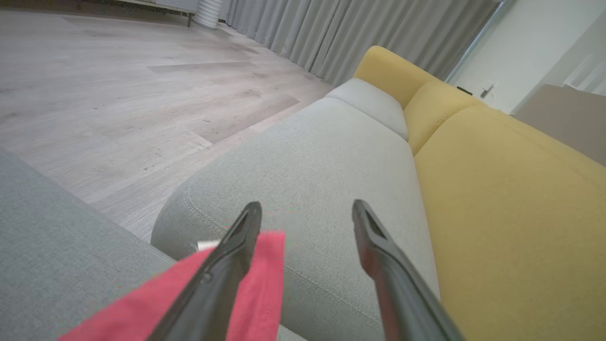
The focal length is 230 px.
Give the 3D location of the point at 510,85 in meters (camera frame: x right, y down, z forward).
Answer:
(1.220, -0.611, 1.324)

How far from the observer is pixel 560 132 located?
0.846 m

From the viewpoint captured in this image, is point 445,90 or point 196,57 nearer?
point 445,90

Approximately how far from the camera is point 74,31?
51.06 inches

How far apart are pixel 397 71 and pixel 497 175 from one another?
190.2 centimetres

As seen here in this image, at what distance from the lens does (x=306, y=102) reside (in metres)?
2.087

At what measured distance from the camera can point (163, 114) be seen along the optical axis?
108.3cm

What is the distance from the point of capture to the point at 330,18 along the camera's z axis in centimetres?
278.7

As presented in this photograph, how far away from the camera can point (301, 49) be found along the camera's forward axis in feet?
9.972

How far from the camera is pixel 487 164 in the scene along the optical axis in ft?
2.068

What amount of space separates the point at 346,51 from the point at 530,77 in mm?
2166

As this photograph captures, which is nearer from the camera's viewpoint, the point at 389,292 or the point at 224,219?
the point at 389,292

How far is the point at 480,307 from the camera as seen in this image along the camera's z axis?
1.335 feet

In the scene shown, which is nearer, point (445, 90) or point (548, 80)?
point (548, 80)

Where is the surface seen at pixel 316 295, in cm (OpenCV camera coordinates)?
(2.1, 17.1, 37.6)

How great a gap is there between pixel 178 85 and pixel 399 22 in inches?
101.05

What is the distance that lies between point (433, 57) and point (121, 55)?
2.994m
